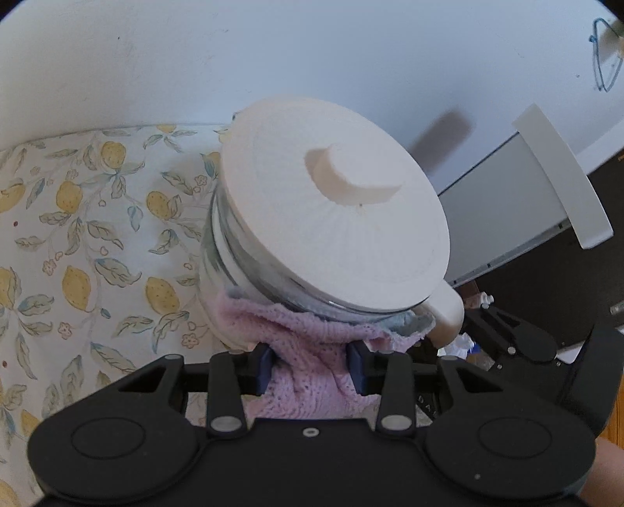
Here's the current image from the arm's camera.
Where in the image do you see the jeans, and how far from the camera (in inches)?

not in frame

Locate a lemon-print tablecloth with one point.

[78, 241]

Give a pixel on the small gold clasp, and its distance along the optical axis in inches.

small gold clasp not visible

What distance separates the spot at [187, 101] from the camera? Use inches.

approximately 11.8 in

